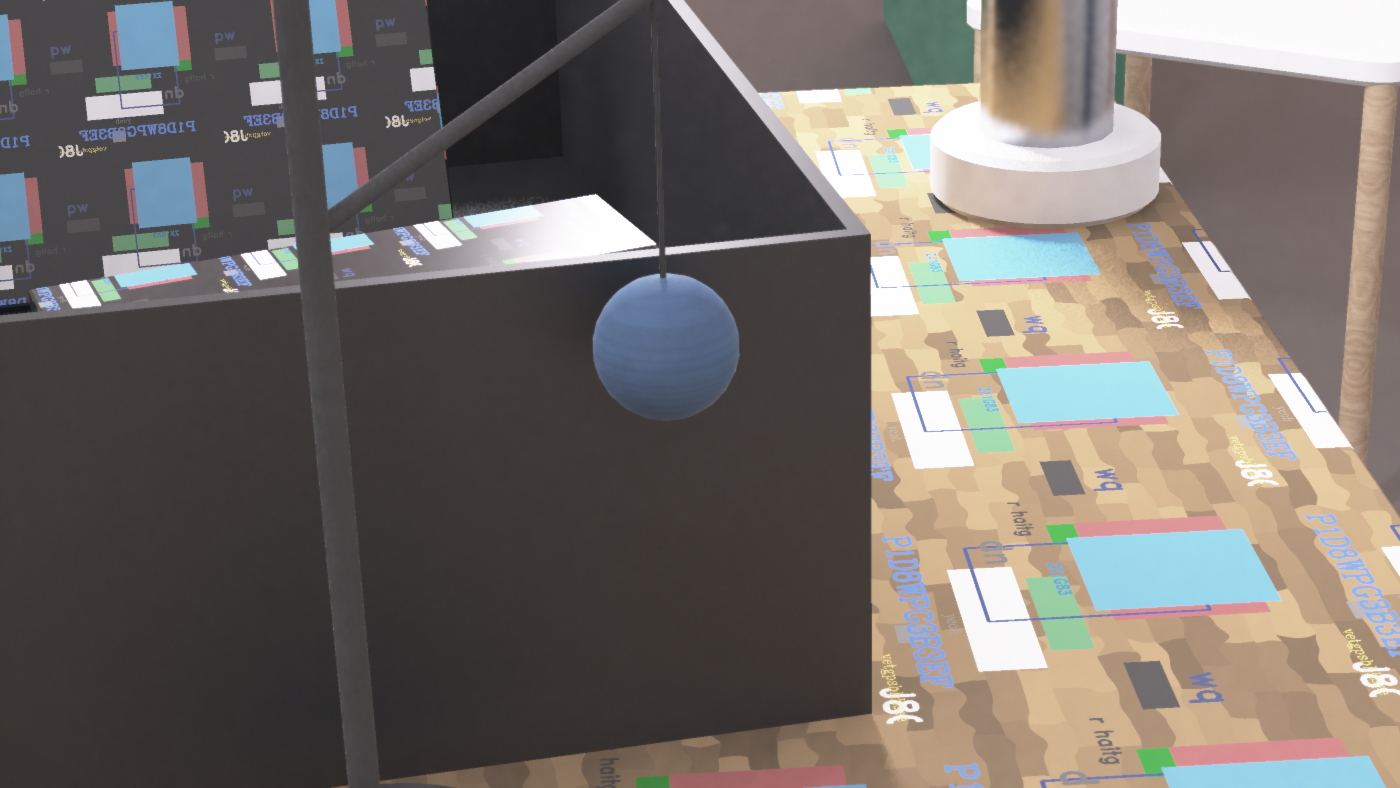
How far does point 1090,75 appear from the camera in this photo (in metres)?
1.279

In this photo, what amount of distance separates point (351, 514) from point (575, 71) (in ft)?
2.114

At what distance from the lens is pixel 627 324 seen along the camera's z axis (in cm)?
74.3

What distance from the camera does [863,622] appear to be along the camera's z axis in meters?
0.853

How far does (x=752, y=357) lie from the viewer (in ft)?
2.646

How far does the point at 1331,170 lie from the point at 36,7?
8.192 ft

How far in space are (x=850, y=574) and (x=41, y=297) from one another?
27.4cm

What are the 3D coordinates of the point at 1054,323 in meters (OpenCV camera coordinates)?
(0.159, -0.032, 1.173)

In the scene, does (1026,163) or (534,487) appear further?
(1026,163)

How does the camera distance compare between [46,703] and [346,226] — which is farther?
[346,226]

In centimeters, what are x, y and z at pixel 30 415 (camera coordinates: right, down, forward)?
(-19.6, 0.6, 76.4)

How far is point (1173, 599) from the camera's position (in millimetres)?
934

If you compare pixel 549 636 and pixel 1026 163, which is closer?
pixel 549 636

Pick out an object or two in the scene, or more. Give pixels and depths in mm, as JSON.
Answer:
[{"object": "ball", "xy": [666, 347], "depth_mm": 739}]

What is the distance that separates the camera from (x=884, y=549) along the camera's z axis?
3.201 feet

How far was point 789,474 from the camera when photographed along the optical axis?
2.708 feet

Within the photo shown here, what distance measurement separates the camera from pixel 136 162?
1145mm

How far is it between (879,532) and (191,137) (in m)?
0.373
